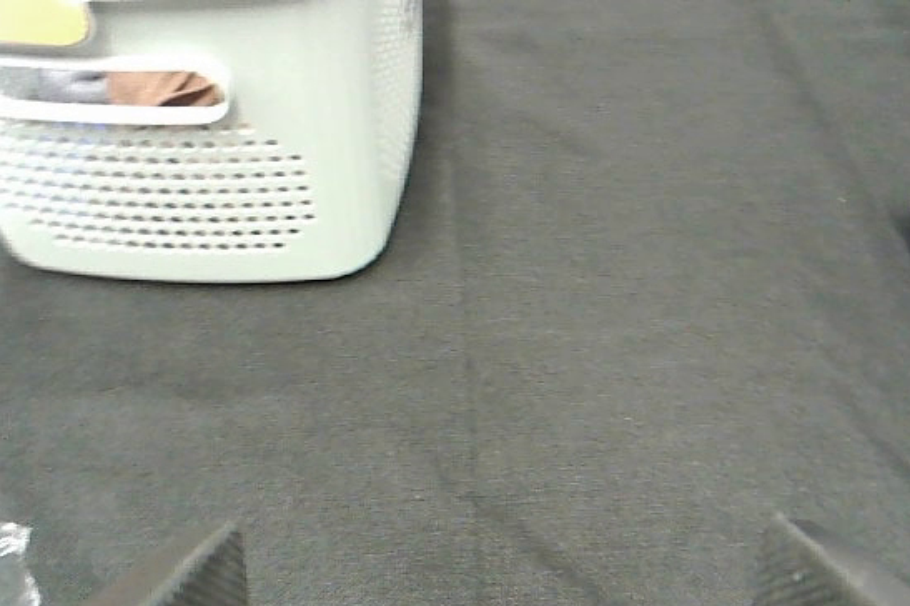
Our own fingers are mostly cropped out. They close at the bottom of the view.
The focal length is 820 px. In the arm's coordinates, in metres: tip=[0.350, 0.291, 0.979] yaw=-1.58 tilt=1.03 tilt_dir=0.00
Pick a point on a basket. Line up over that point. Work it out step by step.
Basket: pixel (207, 140)
Going straight down, the gripper lands: below the picture
Offset right in the picture ~ -0.148 m
Offset up in the picture ~ 0.298 m
Picture right, in the arm's axes = (cos(yaw), sin(yaw)) = (cos(-1.58), sin(-1.58)) = (-0.009, -1.000)
Picture up, in the arm's axes = (-sin(yaw), cos(yaw)) = (1.000, -0.009)
Move = offset right * picture right + offset up * picture up = -0.148 * (-0.009, -1.000) + 0.298 * (1.000, -0.009) = (0.299, 0.145) m
Target = tip + move = (0.350, 0.291) + (0.299, 0.145) = (0.649, 0.436) m
Length of the move = sqrt(0.299**2 + 0.145**2) = 0.332 m
Lined up before moving (within 0.02 m)? 0.332 >= 0.02, so no
